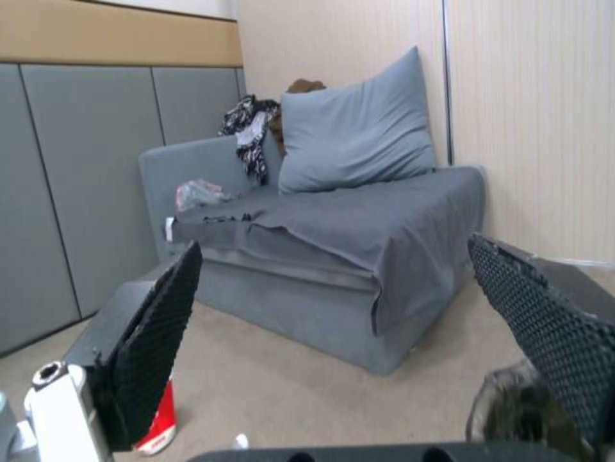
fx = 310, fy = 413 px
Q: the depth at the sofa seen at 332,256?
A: Estimated at 70.5cm.
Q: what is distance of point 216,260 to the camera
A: Maybe 114.5cm.
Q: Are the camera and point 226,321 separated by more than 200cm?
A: No.
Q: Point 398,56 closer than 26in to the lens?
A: No.
